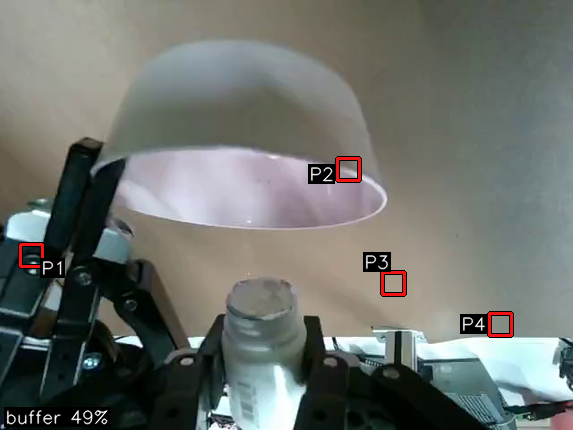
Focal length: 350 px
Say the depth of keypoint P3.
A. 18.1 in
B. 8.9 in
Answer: A. 18.1 in
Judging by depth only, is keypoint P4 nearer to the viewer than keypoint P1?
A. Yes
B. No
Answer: B. No
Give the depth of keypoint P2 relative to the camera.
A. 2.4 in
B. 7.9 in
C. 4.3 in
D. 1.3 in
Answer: C. 4.3 in
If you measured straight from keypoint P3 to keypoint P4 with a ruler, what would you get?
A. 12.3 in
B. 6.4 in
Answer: B. 6.4 in
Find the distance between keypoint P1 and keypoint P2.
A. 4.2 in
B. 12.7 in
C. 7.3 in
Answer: A. 4.2 in
